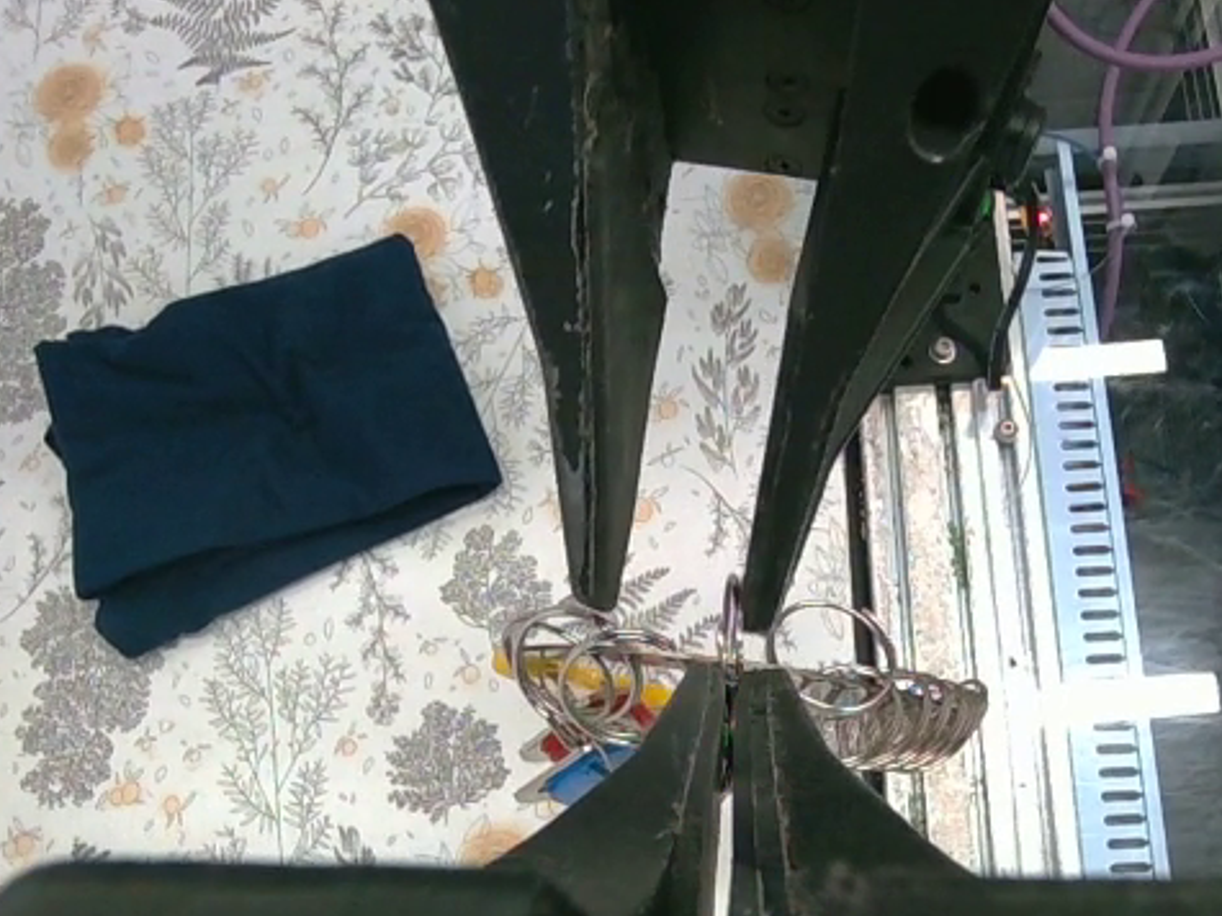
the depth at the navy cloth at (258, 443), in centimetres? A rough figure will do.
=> Around 52 cm.
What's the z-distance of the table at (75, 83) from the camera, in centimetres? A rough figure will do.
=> Around 63 cm.
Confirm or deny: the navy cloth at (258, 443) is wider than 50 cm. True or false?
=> false
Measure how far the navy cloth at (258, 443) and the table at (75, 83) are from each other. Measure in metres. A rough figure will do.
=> I get 0.32 m.
